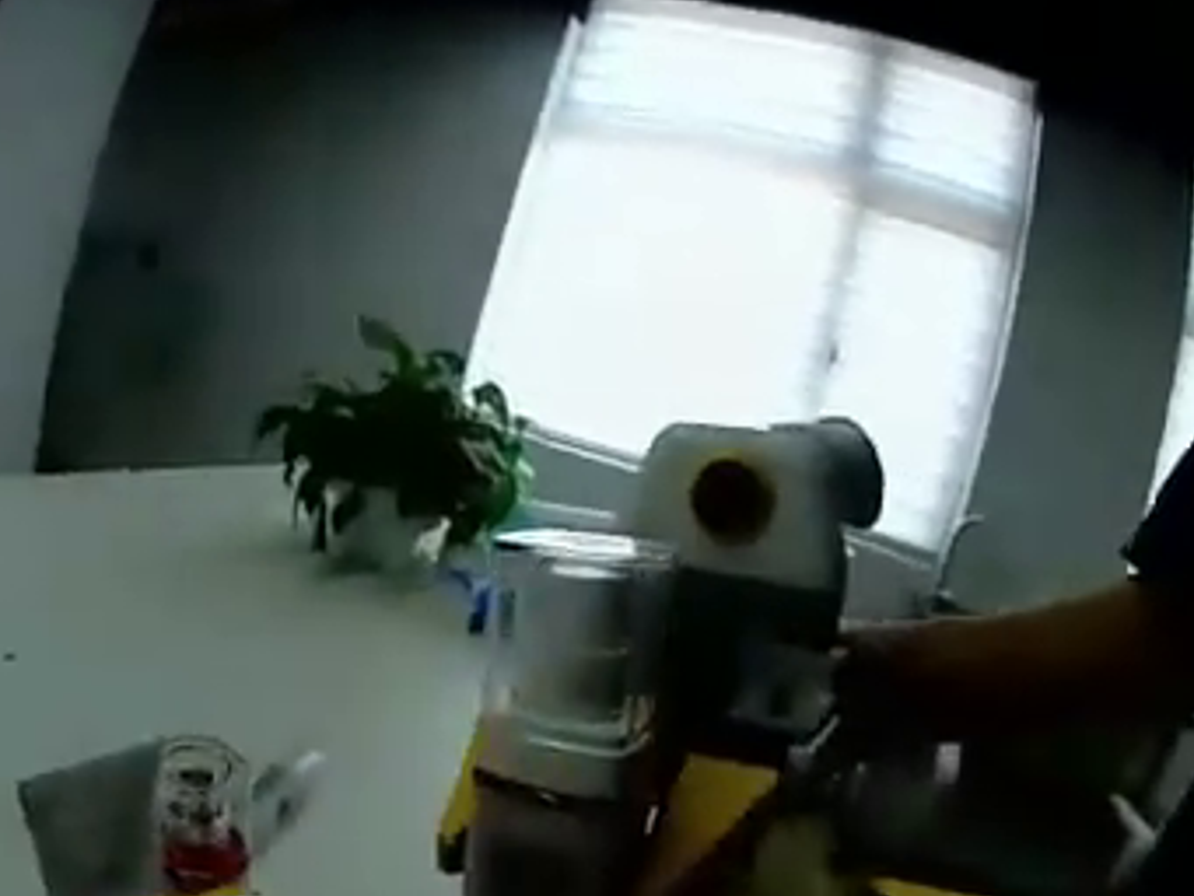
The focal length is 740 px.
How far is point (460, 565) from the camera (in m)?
1.10
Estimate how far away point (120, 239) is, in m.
3.12
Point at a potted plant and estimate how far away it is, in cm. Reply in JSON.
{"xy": [393, 456], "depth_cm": 102.6}
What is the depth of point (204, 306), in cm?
299.9
